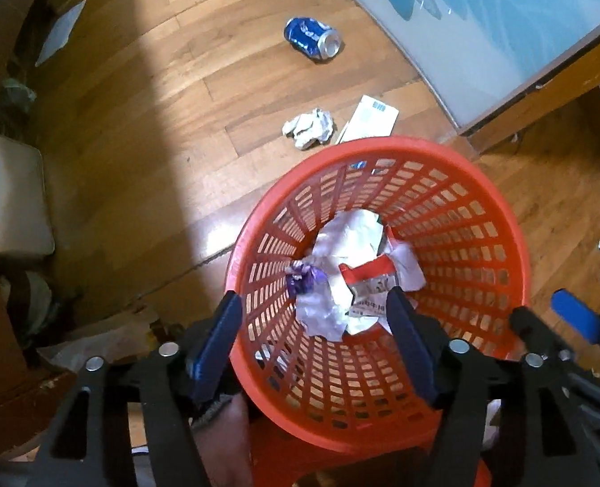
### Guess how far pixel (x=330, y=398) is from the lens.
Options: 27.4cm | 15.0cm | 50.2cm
27.4cm

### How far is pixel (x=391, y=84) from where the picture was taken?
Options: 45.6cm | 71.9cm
45.6cm

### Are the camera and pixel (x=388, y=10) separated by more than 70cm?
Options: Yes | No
No

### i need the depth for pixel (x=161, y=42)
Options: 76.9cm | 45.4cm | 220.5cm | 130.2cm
45.4cm

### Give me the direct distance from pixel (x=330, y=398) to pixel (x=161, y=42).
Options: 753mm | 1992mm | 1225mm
753mm

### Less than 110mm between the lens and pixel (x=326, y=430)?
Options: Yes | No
No

